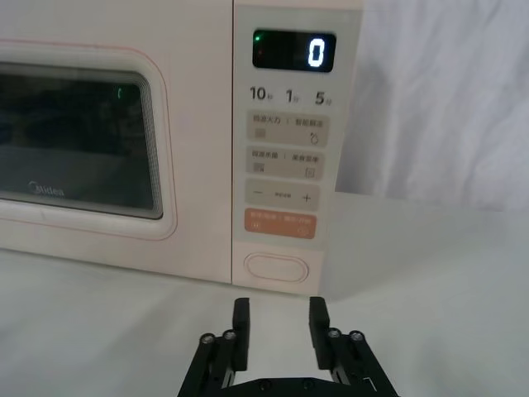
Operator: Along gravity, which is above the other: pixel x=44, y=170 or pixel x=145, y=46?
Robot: pixel x=145, y=46
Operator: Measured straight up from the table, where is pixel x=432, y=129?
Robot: about 9.4 cm
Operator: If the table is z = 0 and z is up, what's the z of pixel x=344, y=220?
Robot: about 0.0 cm
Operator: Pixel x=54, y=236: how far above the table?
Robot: about 3.8 cm
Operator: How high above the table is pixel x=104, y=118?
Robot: about 15.9 cm
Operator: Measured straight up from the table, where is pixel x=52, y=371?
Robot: about 0.0 cm
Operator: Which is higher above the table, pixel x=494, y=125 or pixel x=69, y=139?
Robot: pixel x=69, y=139
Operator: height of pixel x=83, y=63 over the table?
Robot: about 20.0 cm
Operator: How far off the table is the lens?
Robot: about 23.5 cm
